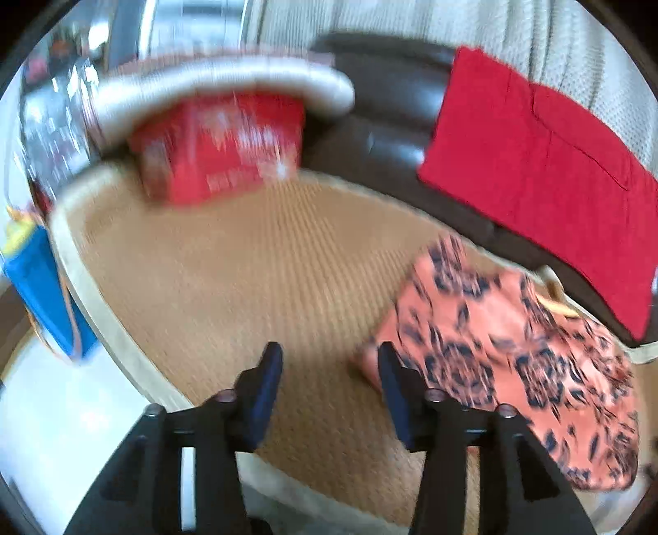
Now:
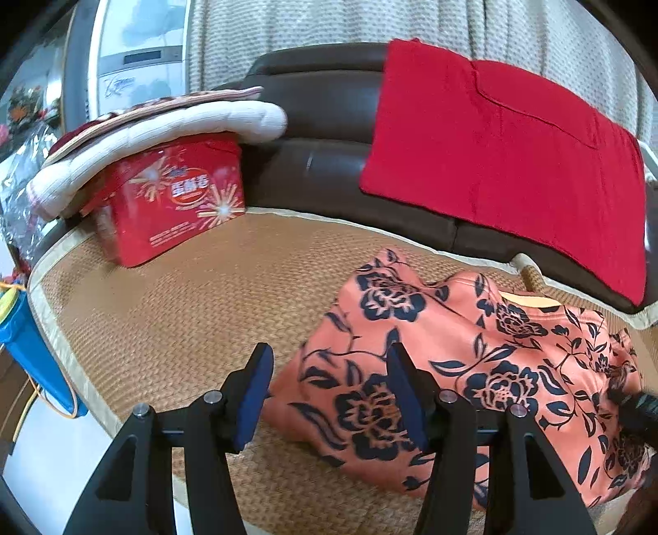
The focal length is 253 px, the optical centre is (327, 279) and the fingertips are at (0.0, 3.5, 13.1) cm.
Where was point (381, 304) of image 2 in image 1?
[454, 282]
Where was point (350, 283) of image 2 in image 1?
[426, 260]
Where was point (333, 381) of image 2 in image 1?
[422, 339]
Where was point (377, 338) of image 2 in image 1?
[450, 310]
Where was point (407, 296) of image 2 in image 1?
[475, 279]
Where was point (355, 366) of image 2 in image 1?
[437, 331]
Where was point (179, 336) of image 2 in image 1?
[241, 286]
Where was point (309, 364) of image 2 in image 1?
[404, 322]
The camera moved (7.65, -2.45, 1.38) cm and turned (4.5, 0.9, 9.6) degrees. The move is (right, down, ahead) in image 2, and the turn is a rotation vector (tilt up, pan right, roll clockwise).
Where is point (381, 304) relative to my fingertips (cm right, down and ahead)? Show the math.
In image 1: (454, 282)
Lens distortion: too large to triangulate
Depth by eye: about 24.4 cm
Right of the camera: about 5.4 cm
Down from the camera: about 2.4 cm
From the fingertips = (right, down, depth) - fingertips = (5.4, 2.4, 24.4) - (0.0, 3.5, 13.1) = (5.4, -1.1, 11.3) cm
Is that point where the fingertips would close? no
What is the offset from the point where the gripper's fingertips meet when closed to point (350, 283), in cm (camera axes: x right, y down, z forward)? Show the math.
In image 1: (426, 260)
Lens distortion: too large to triangulate
Depth by eye: about 27.2 cm
Right of the camera = (x - centre x) * depth / focal length = (350 - 327) * 27.2 / 253 = 2.5 cm
Down from the camera = (y - centre y) * depth / focal length = (283 - 279) * 27.2 / 253 = 0.4 cm
From the fingertips = (right, down, depth) - fingertips = (2.5, 0.4, 27.2) - (0.0, 3.5, 13.1) = (2.5, -3.1, 14.1) cm
Is that point where the fingertips would close? no
